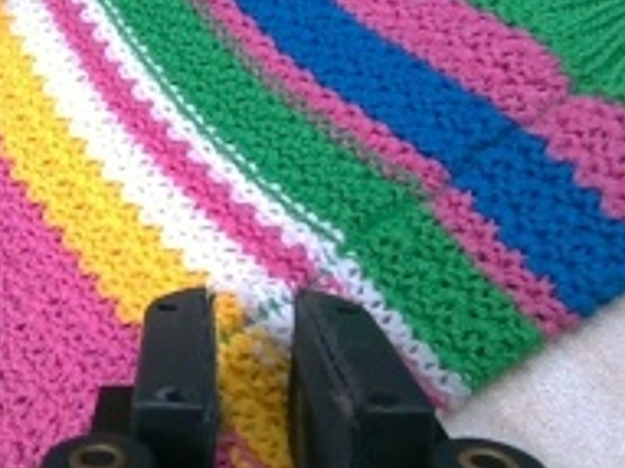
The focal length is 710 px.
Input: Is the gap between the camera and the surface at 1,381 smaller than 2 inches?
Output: no
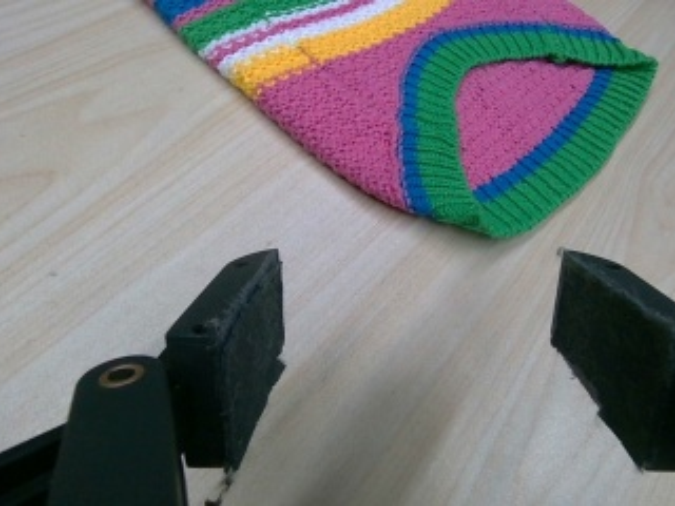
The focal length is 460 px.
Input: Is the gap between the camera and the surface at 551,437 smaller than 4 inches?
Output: no
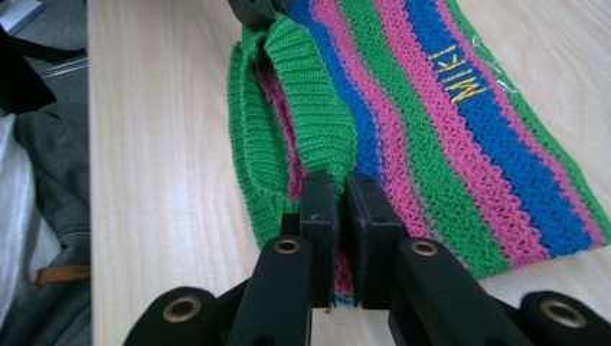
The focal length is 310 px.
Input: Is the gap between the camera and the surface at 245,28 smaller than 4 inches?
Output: no
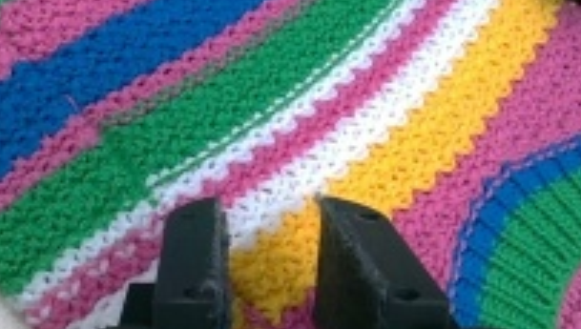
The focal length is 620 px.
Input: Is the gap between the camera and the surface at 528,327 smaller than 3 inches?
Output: no
